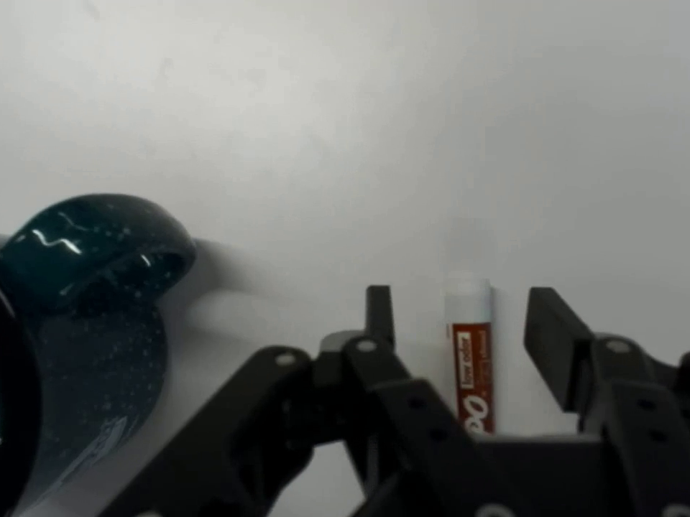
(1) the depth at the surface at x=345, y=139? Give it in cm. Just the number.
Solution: 22.5
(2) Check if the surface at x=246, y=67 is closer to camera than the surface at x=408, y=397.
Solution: no
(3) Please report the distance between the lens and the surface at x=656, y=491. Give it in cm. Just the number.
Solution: 7.2
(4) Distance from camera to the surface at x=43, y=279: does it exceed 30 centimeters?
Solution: no
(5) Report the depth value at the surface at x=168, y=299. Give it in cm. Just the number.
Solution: 22.8
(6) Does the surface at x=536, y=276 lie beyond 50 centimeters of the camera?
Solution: no
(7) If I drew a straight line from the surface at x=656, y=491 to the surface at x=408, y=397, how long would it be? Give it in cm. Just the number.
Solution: 4.1
